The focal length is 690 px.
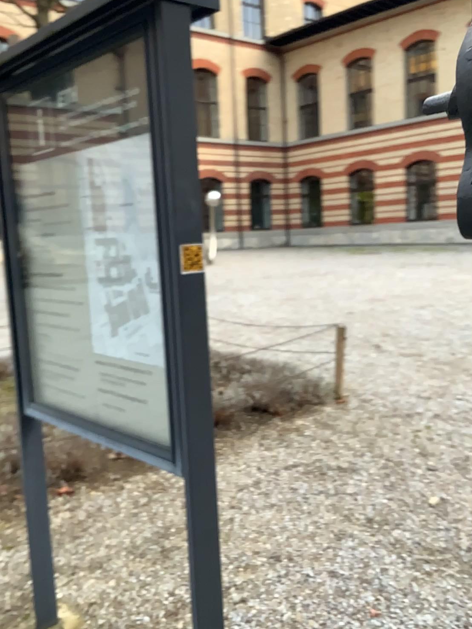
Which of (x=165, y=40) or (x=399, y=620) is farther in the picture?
(x=399, y=620)

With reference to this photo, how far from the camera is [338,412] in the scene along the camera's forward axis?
490 cm

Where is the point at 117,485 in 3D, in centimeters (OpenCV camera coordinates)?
(-65, 94, 377)

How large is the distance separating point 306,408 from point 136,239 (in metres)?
3.39

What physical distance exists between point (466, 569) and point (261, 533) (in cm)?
91

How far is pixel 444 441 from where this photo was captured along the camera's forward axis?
422 centimetres

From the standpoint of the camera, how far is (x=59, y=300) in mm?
2167

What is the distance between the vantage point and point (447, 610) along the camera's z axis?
251cm

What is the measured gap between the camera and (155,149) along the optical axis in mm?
1558

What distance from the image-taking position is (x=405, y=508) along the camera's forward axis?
11.0 feet

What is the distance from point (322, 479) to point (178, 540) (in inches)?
38.5

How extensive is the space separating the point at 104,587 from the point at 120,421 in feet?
3.78

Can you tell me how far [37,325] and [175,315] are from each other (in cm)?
85

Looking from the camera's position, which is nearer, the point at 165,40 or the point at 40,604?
the point at 165,40

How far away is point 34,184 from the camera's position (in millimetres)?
2243

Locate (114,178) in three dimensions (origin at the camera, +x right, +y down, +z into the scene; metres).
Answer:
(-0.33, -0.36, 1.84)

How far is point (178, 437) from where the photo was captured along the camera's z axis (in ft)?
5.57

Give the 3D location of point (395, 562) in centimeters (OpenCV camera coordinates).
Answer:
(66, 103, 285)

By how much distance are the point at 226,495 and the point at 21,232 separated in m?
1.94

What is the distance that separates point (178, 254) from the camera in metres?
1.60
